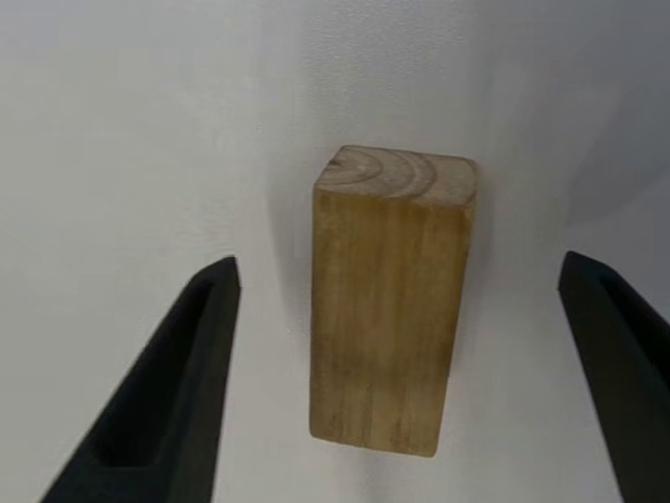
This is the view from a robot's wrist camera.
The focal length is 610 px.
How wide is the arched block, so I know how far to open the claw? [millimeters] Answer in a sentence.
In reality, the arched block is 27 mm wide.
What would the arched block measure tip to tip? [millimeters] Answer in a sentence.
The longest visible dimension of the arched block is 62 mm.
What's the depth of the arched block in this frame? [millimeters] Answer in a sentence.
The arched block is at a depth of 110 mm.
